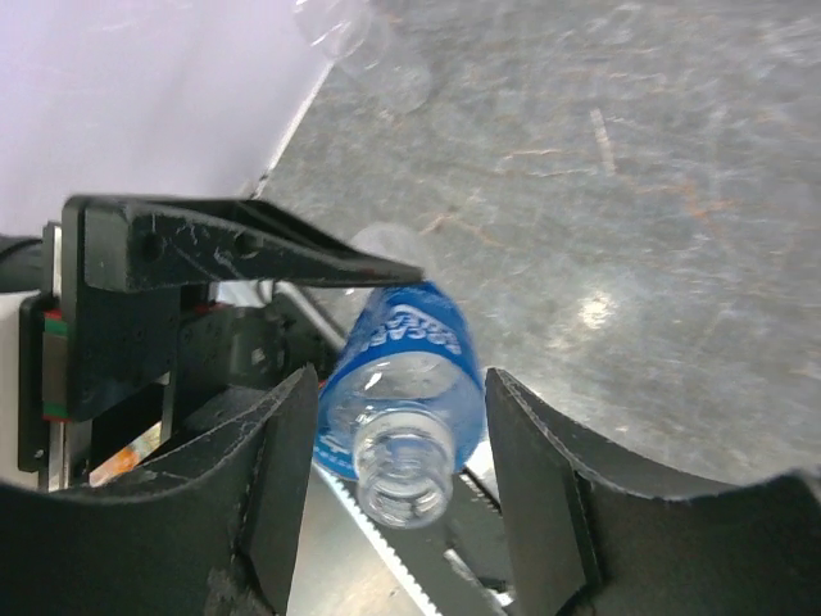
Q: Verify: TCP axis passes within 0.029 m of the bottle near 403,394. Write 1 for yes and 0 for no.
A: 1
